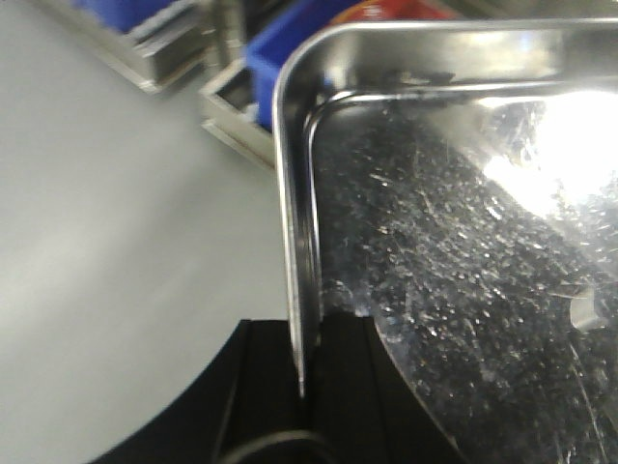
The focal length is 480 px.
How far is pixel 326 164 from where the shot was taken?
0.464ft

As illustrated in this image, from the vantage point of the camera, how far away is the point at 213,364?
0.294 feet

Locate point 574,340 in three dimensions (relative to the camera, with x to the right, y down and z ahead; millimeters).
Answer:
(81, 38, 142)

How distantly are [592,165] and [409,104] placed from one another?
0.268 feet

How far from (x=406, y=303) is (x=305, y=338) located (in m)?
0.039

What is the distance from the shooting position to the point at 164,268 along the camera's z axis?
99.2 cm

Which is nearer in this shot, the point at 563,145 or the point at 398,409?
the point at 398,409

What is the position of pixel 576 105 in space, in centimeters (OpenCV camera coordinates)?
(10.7, -4.0, 18.5)

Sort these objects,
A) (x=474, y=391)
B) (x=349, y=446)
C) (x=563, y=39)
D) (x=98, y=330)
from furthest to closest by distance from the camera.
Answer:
(x=98, y=330) → (x=563, y=39) → (x=474, y=391) → (x=349, y=446)

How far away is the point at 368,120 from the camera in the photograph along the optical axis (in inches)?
5.82

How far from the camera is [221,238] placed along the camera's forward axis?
44.04 inches

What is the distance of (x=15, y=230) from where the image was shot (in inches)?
41.24

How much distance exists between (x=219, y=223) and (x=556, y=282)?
3.348 feet

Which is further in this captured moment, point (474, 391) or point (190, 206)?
point (190, 206)

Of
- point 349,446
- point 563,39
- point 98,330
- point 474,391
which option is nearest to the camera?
point 349,446

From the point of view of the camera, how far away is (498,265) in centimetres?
13.5

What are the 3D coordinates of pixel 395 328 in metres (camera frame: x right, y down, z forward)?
(0.026, 0.032, 0.130)

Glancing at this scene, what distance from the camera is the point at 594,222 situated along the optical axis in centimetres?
16.8

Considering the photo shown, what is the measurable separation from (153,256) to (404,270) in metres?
0.911

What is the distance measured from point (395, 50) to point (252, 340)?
4.58 inches

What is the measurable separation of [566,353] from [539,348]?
0.011 m

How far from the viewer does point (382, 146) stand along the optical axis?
143mm

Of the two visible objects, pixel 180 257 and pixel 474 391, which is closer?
pixel 474 391
